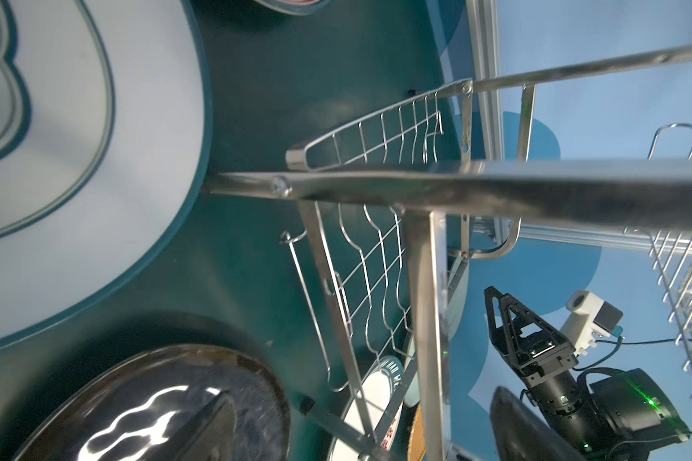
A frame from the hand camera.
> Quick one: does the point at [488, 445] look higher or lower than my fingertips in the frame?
In the frame, the point at [488, 445] appears lower than the fingertips.
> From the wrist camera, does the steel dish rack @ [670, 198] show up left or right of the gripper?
Easy: right.
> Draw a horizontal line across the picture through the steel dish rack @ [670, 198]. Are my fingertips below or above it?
In the picture, the fingertips are below the steel dish rack @ [670, 198].
